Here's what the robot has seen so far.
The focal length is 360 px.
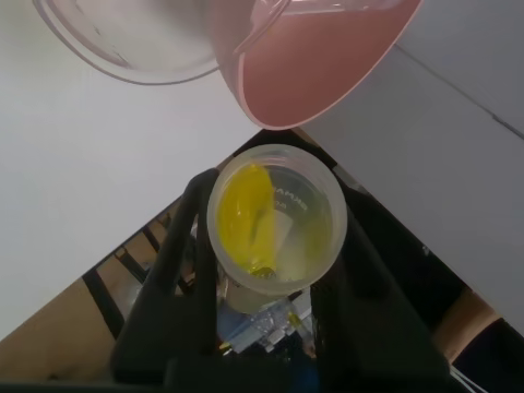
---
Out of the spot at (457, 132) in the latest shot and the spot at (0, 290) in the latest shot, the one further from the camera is the spot at (457, 132) in the latest shot.
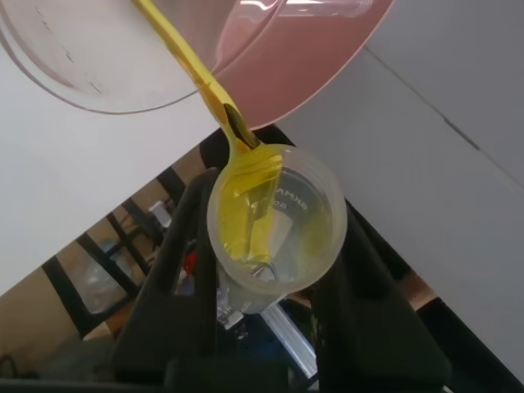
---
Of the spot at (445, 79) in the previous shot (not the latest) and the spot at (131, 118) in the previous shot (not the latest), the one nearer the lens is the spot at (131, 118) in the previous shot (not the latest).
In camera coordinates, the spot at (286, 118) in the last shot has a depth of 71.9 centimeters.
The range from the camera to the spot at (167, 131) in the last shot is 31.2 centimeters.
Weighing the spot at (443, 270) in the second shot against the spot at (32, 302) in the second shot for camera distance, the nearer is the spot at (443, 270) in the second shot.
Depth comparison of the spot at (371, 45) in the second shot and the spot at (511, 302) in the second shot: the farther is the spot at (511, 302) in the second shot.
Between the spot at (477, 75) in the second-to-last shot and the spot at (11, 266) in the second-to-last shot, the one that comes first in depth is the spot at (11, 266) in the second-to-last shot.
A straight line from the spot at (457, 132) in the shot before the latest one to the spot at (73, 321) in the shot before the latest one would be 215.1 centimeters long.
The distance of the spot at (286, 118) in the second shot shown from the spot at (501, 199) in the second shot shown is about 41.6 centimeters.
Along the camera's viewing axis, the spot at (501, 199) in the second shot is 39.2 centimeters out.
